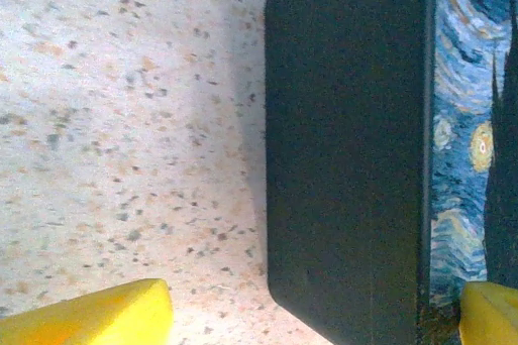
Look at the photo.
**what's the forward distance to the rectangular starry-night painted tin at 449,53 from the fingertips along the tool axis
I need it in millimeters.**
17

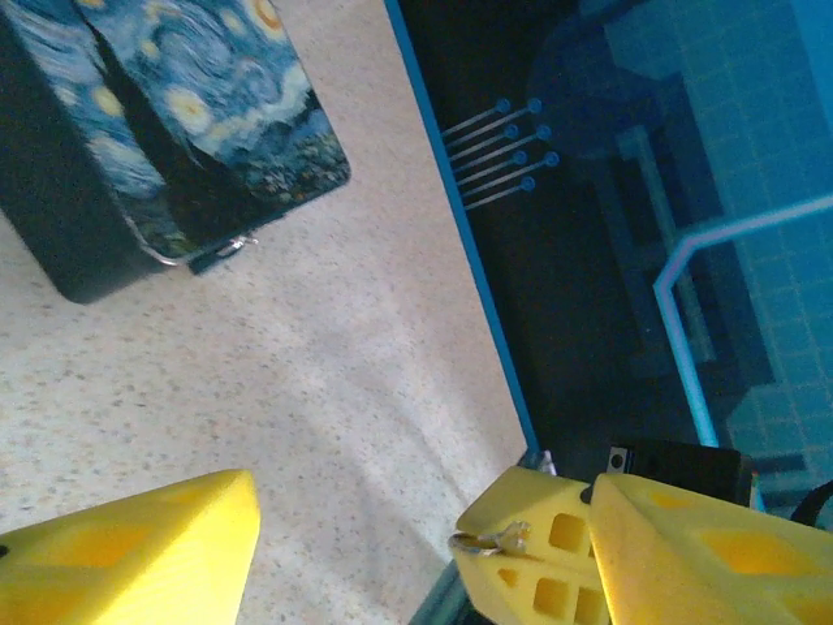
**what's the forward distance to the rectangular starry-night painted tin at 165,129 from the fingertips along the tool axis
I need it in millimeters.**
163

